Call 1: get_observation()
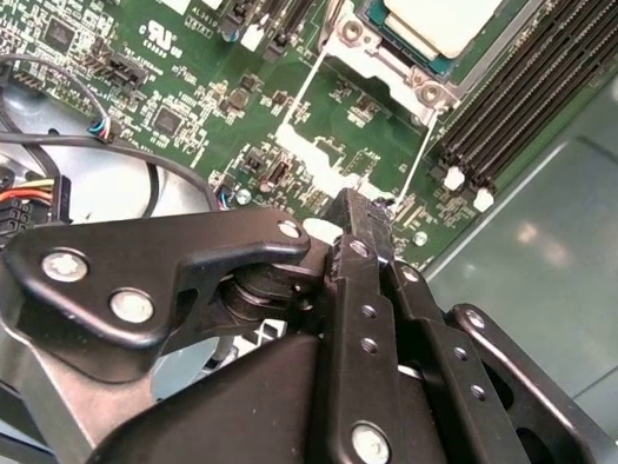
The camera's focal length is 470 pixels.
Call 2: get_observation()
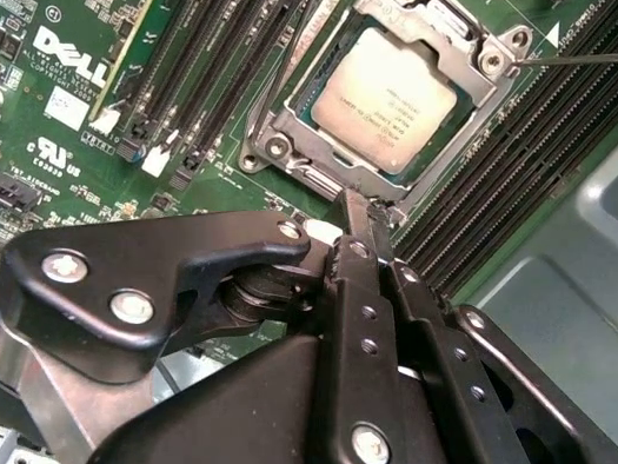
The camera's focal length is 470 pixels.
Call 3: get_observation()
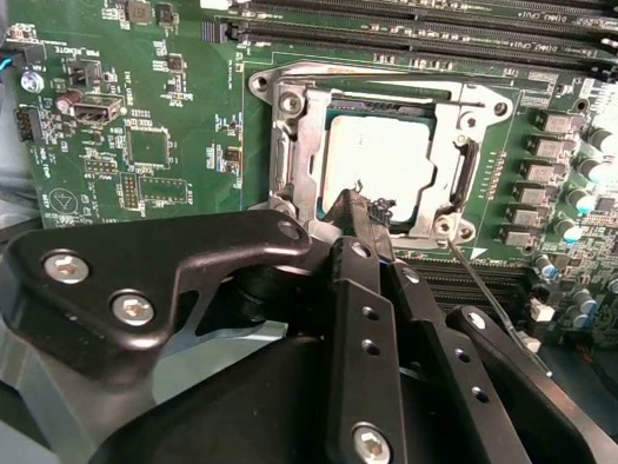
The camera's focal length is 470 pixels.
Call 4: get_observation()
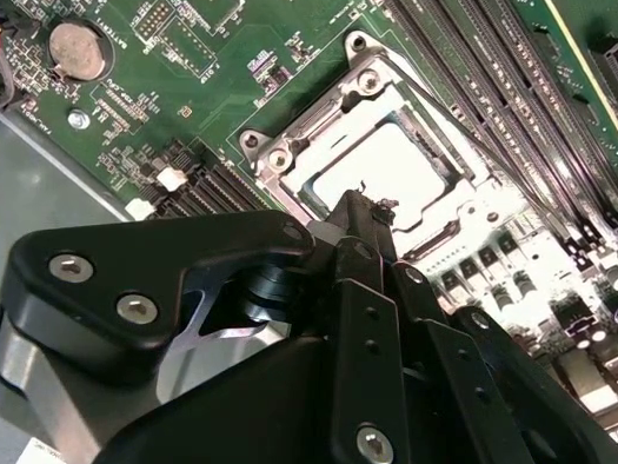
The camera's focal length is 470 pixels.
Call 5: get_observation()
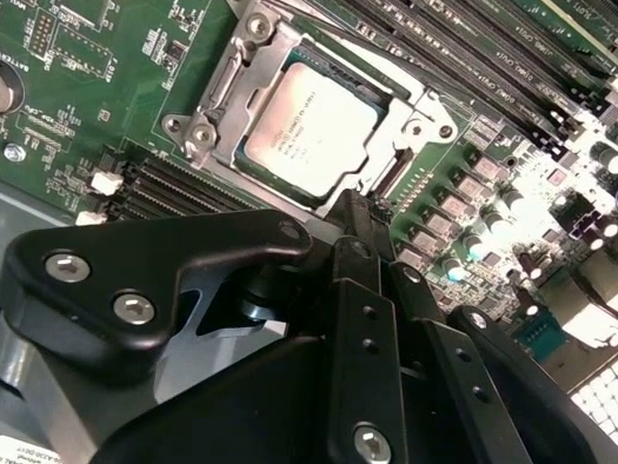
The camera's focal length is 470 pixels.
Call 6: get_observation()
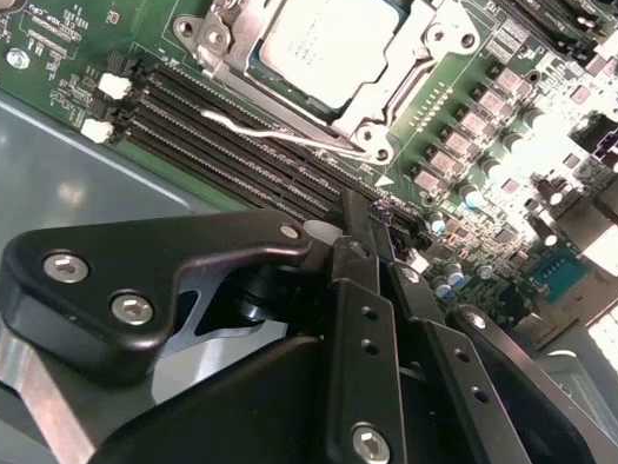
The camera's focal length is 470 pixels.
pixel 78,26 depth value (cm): 18.4
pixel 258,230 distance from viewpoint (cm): 10.7
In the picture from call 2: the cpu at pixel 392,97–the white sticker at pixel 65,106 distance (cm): 12.0
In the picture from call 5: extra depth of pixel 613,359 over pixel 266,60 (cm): 3.0
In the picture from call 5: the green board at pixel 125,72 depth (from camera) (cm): 18.0
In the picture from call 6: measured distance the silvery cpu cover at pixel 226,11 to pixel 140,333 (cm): 14.4
